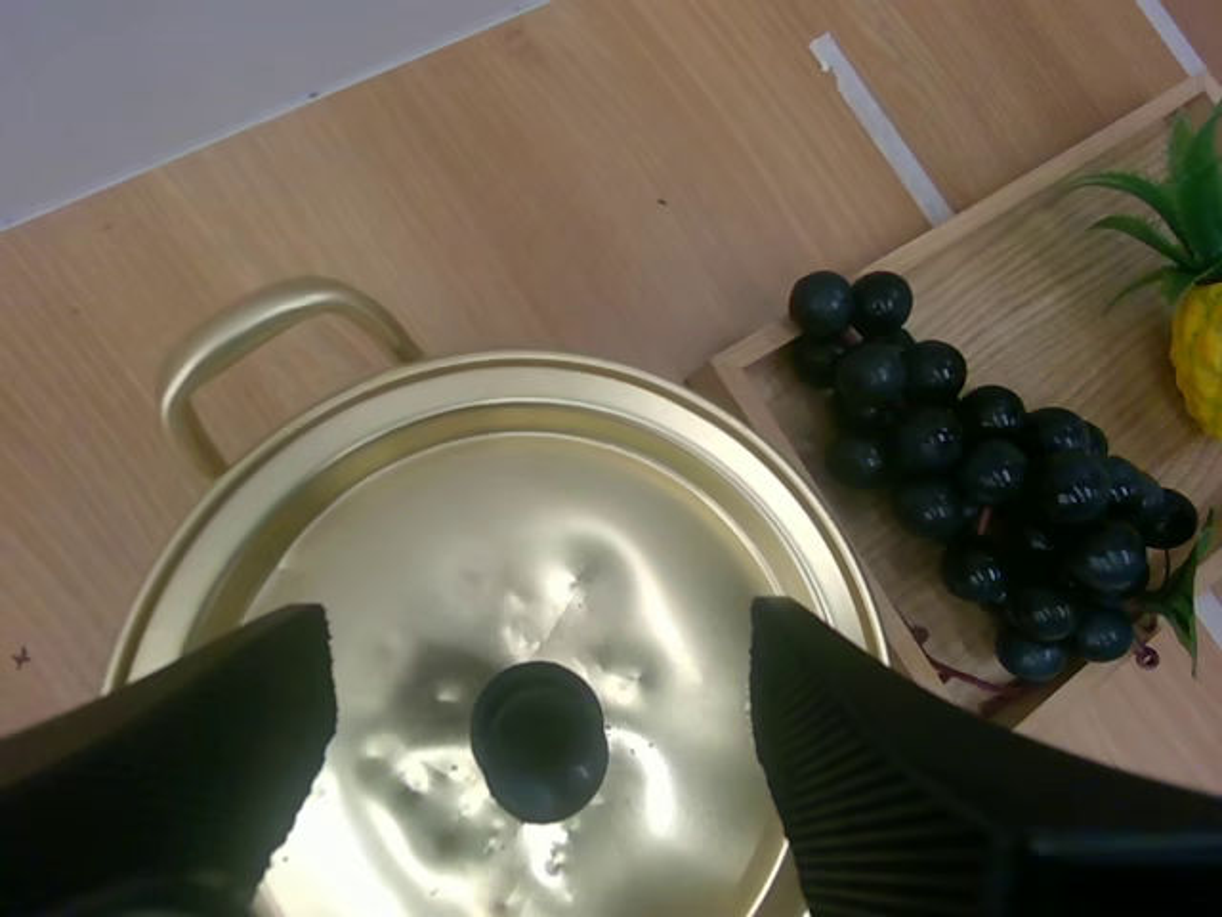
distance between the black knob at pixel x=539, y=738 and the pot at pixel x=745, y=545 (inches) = 2.9
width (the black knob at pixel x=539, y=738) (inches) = 1.0
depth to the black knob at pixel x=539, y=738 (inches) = 5.3
